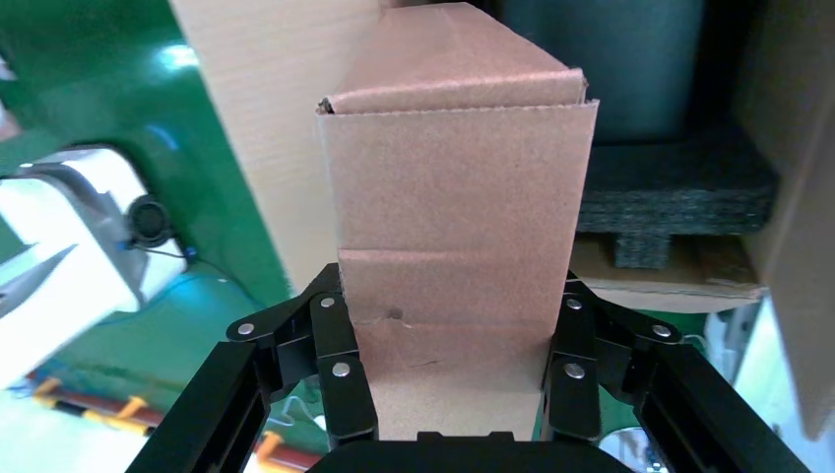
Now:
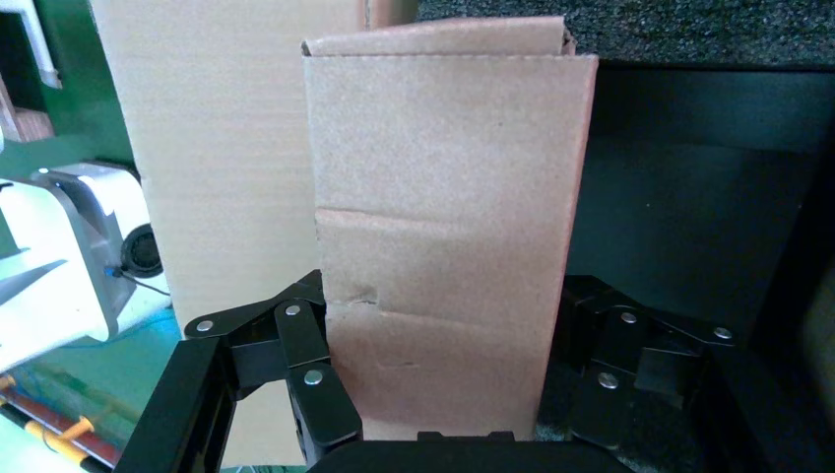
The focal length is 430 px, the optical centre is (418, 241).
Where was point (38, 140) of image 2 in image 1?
[9, 138]
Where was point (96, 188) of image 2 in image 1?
[83, 170]
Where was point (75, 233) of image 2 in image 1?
[79, 215]
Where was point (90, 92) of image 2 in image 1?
[47, 78]
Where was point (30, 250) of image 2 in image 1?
[39, 244]
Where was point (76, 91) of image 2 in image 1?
[32, 80]
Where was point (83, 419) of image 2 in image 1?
[133, 398]
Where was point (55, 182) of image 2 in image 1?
[45, 172]
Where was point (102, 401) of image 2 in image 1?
[146, 379]
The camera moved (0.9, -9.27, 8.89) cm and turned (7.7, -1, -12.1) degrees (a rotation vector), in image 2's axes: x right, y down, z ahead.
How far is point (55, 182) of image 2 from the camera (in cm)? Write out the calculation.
In image 1: (45, 172)
Lens distortion: small
With the camera's turn undone = (45, 172) rotated by (-7.7, 1, 12.1) degrees = (82, 158)
Disparity in x = 82 − 55 = 27 px
Pixels from centre = 82 − 418 = -336 px
Depth = (focal length × move right − pixels from centre × move ahead) ÷ disparity = (430 × 0.9 − (-336) × 8.89) ÷ 27 = (387 − (-2987.04)) ÷ 27 = 3374.04 ÷ 27 = 125.0 cm
